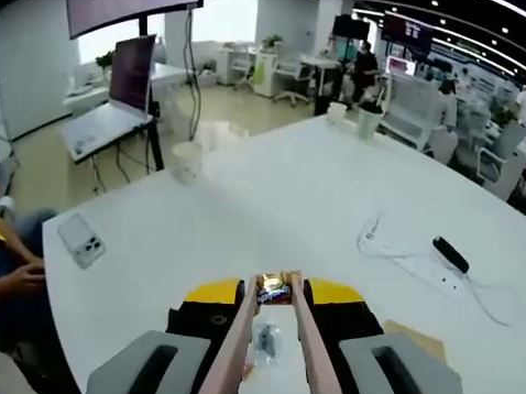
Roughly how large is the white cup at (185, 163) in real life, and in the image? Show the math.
Actual size: about 9.8 cm
Opposite edges: (185, 183), (187, 142)
Size in the image = sqrt((187 - 185)^2 + (183 - 142)^2) = 41 px
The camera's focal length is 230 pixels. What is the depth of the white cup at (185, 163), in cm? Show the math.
Depth = focal length * actual size / size in the image = 230 * 9.8 / 41 = 55.0 cm
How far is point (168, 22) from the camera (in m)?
3.475
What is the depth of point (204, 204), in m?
0.490
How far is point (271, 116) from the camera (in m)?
3.180
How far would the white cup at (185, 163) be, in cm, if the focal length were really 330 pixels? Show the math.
Depth = focal length * actual size / size in the image = 330 * 9.8 / 41 = 78.9 cm
